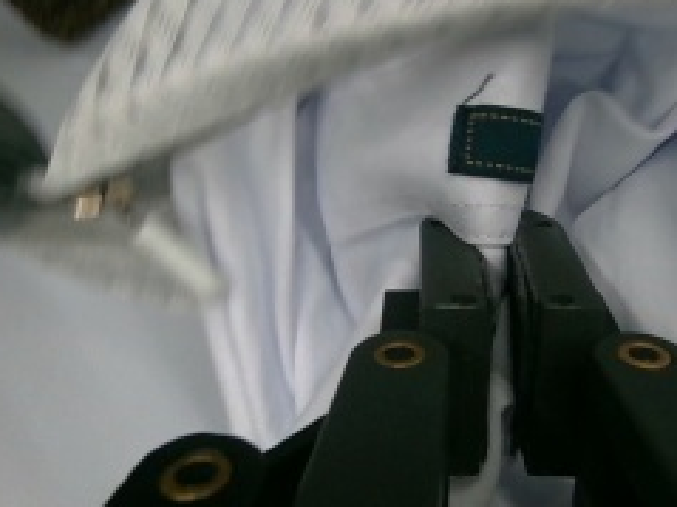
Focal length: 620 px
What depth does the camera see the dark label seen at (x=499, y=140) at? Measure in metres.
0.093m

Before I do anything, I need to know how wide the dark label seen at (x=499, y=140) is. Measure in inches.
0.5in

